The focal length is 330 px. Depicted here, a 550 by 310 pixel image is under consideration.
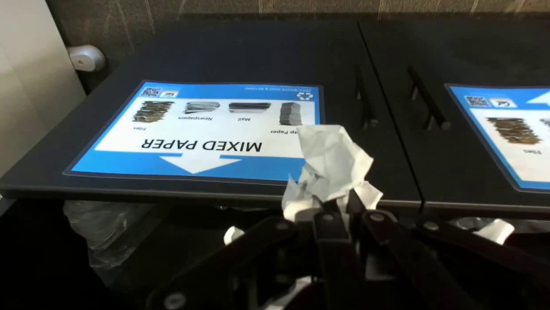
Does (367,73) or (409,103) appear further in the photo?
(367,73)

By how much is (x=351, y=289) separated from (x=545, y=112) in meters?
0.500

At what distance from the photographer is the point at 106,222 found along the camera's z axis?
43.5 cm

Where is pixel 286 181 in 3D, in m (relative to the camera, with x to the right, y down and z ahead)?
(0.012, 0.028, 0.343)

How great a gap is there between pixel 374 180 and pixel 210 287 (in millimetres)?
281

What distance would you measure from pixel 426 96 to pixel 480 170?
0.118m

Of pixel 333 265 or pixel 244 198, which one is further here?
pixel 244 198

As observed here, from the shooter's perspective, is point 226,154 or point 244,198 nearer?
point 244,198

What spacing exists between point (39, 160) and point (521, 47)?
802 millimetres

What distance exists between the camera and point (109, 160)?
0.377m

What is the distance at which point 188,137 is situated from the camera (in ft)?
1.336

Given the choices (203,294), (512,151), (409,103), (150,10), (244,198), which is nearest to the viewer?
(203,294)

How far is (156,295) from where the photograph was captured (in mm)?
86

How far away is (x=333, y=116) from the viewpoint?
0.440 metres

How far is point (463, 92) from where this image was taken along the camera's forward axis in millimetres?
483

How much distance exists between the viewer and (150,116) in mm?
450

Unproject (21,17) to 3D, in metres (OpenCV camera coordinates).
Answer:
(-0.654, -0.355, 0.841)

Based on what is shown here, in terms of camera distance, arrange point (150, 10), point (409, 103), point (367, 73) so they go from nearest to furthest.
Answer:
point (409, 103)
point (367, 73)
point (150, 10)

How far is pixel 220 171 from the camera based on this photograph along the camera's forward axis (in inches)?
14.02

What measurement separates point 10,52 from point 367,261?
3.368 ft

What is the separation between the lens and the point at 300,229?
0.123m

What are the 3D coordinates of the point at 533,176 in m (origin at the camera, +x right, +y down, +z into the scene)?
(0.271, 0.023, 0.341)

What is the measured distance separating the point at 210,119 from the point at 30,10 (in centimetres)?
78.5
